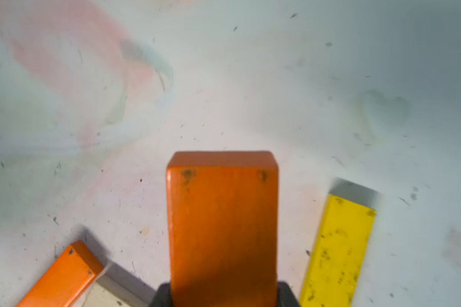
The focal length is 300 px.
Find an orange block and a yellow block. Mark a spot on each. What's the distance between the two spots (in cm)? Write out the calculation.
Orange block: pixel (223, 187), depth ≈ 7.6 cm
Yellow block: pixel (349, 218), depth ≈ 20.3 cm
Gap in the image plane ≈ 9.8 cm
Depth gap = 20.3 − 7.6 = 12.7 cm
Straight-line distance = √(gap in the image plane² + depth gap²) = √(9.8² + 12.7²) = 16.0 cm
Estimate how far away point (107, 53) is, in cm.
25.6
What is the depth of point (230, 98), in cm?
23.9
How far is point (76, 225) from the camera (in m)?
0.237
